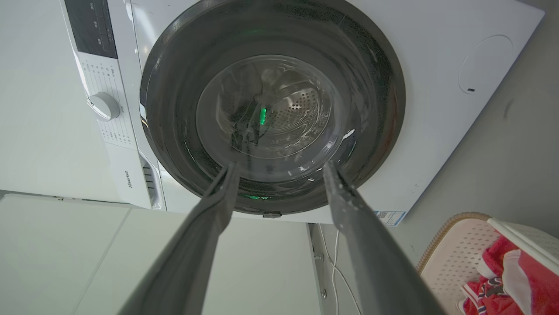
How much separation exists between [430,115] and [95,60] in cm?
66.8

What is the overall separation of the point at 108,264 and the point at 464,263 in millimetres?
1375

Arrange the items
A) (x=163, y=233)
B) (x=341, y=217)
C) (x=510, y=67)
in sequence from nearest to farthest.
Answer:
(x=341, y=217), (x=510, y=67), (x=163, y=233)

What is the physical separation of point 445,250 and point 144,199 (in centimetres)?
71.4

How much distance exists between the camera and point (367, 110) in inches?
15.79

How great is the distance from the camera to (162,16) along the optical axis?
323 millimetres

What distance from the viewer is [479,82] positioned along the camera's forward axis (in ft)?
1.392

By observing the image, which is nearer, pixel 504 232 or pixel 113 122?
pixel 504 232

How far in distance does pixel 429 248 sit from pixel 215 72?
53.0 cm

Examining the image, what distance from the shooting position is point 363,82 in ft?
1.208

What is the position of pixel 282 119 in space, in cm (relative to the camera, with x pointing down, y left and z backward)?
(-7.7, -1.2, -47.9)

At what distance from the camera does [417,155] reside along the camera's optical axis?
52.5 centimetres

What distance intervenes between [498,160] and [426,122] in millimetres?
179

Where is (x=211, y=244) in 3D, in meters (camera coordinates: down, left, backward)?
(0.033, 0.024, -0.078)

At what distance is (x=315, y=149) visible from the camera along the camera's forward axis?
0.515 meters

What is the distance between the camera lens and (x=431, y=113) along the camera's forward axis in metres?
0.458

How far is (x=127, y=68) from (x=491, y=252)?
772 millimetres

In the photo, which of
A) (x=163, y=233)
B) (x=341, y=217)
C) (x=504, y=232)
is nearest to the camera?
(x=341, y=217)

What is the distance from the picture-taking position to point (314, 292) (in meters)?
1.187

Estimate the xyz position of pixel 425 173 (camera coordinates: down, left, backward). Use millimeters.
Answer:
(52, -398, -567)

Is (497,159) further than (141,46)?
Yes

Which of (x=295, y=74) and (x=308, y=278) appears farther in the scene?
(x=308, y=278)

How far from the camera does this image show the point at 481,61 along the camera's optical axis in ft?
1.310
